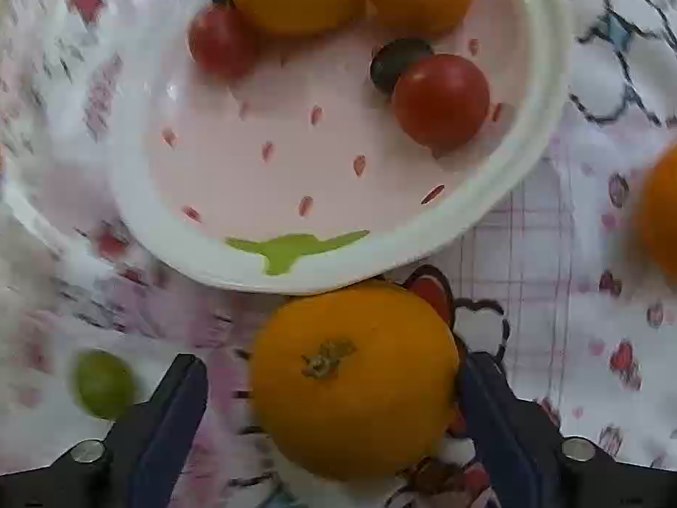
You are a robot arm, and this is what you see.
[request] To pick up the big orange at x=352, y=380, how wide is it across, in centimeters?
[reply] Roughly 5.7 centimeters.
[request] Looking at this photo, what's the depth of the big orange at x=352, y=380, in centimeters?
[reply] About 10.5 centimeters from the camera.
